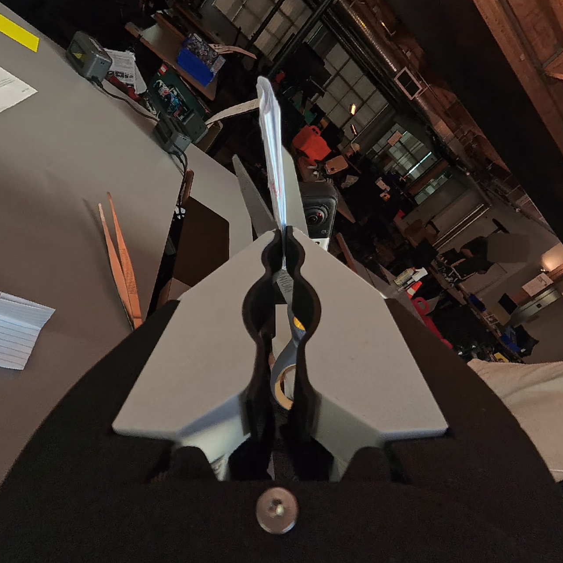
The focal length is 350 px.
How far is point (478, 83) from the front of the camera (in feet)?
13.02

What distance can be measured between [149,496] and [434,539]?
0.132 feet

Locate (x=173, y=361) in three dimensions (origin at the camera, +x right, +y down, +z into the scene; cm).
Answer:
(-2.4, 1.7, 7.9)

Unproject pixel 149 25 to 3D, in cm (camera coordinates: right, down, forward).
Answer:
(-110.5, -216.5, 288.4)

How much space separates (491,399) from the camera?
7.0cm

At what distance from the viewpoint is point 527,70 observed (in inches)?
154.47

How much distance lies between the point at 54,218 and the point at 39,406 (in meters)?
0.23

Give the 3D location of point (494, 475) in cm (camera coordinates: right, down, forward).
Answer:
(3.5, 3.1, 5.9)

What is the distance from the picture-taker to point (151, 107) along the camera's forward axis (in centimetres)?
172.5

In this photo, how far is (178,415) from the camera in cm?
6.9

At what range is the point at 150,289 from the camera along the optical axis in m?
0.45

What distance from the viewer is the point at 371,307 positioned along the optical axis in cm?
9.3

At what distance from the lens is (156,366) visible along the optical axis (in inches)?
3.08

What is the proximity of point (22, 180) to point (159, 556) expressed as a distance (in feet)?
1.64

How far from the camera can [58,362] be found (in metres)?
0.32
